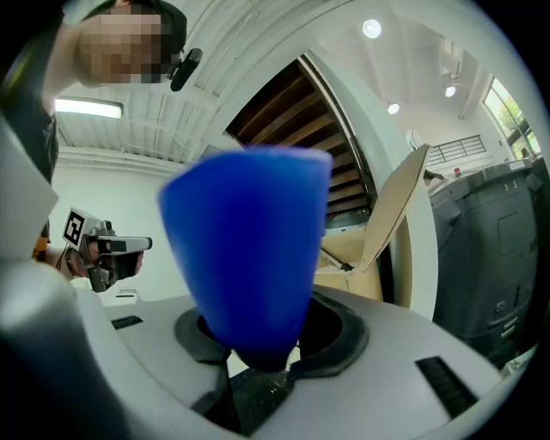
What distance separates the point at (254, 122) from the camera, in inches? 56.0in
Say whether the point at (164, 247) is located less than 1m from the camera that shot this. no
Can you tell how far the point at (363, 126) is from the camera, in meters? 0.642m
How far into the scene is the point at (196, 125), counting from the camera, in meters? 1.441m
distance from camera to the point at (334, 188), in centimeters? 197.5cm
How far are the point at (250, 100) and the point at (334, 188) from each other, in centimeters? 175.6cm
